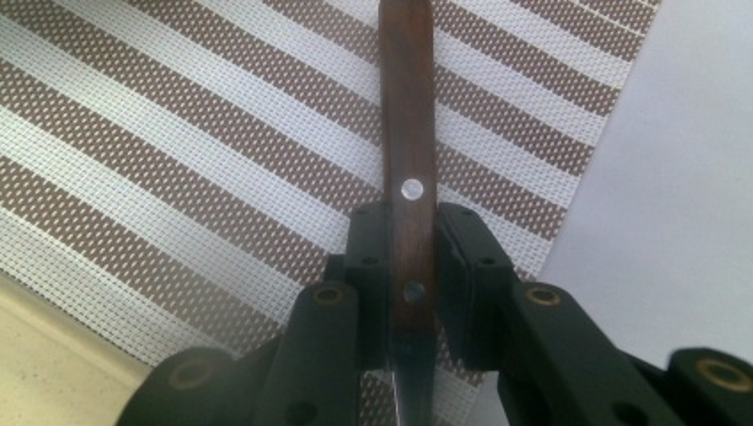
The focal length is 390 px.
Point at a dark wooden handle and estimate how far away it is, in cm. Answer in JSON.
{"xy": [405, 22], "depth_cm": 8.9}
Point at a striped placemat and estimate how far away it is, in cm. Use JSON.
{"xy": [192, 153], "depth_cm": 10.9}
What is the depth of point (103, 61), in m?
0.113
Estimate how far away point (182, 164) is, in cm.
10.9
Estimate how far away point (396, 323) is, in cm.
8.2
